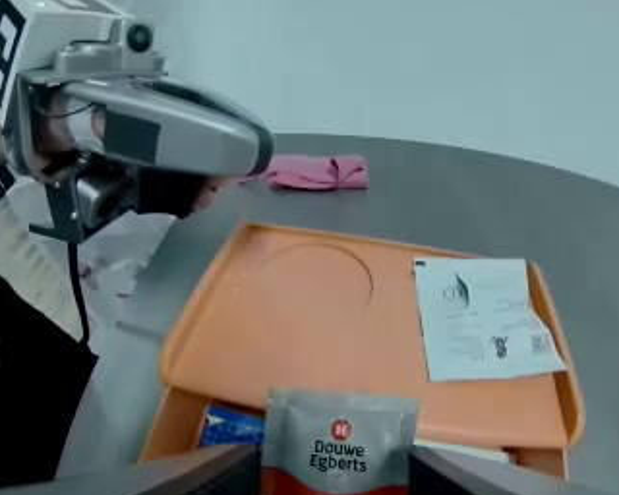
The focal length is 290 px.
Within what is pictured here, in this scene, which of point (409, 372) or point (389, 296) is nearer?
point (409, 372)

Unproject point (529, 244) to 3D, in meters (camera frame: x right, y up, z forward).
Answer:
(0.304, 0.016, 0.349)

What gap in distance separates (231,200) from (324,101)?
0.320 metres

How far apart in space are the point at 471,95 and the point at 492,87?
0.048 metres

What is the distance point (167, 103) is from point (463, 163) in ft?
1.832

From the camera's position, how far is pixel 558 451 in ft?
0.347

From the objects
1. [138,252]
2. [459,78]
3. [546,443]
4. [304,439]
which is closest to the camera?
[304,439]

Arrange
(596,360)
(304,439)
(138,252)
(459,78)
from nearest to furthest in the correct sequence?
1. (304,439)
2. (596,360)
3. (138,252)
4. (459,78)

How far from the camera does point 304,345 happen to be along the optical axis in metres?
0.164

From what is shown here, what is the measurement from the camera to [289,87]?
0.591m

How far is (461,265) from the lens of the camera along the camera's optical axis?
0.643 feet

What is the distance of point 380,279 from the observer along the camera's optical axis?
201mm

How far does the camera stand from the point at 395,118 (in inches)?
23.74

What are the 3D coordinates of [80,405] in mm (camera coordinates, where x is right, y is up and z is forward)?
(-203, -124, 196)

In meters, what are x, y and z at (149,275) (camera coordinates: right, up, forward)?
(-0.183, -0.027, 0.319)

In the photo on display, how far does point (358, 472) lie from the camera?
0.073 metres

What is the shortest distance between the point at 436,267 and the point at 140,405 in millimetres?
256

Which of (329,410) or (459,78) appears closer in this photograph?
(329,410)

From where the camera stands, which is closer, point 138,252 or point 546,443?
point 546,443

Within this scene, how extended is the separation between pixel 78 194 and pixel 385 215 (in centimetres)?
33.8

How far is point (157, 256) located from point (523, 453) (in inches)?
16.20

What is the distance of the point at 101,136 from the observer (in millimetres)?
140

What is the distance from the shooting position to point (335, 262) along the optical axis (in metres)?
0.216
